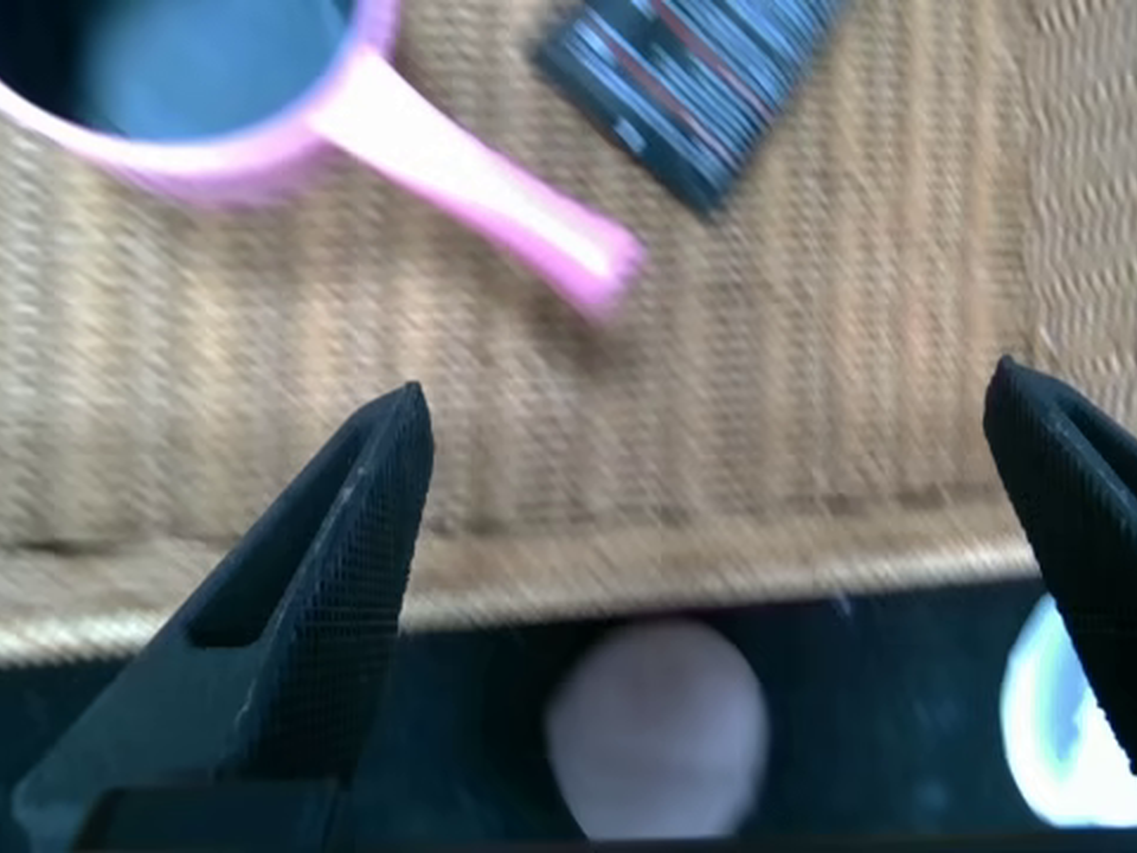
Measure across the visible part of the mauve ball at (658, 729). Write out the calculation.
Real size ≈ 6.7 cm
Endpoints: (548, 733), (766, 727)
Size in pixels = √((766 − 548)² + (733 − 727)²) = 218 px
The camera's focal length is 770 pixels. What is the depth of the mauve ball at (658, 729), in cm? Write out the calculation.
Depth = focal length × real size ÷ size in pixels = 770 × 6.7 ÷ 218 = 23.7 cm
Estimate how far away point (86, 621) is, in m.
0.150
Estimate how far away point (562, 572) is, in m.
0.194
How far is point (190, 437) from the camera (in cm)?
21.0
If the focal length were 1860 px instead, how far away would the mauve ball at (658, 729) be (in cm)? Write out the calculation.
Depth = focal length × real size ÷ size in pixels = 1860 × 6.7 ÷ 218 = 57.2 cm
